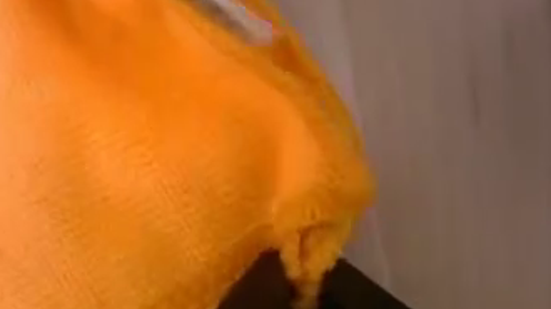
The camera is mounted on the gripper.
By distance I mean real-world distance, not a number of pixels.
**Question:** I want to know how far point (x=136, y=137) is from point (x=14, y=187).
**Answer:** Just about 3.0 cm.

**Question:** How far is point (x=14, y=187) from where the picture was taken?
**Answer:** Around 11.6 cm.

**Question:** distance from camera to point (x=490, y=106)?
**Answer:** The camera is 10.7 cm from point (x=490, y=106).

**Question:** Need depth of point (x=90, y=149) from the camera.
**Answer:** I'd estimate 11.6 cm.

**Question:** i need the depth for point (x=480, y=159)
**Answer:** Close to 10.6 cm.

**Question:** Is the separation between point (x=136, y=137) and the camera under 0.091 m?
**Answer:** No

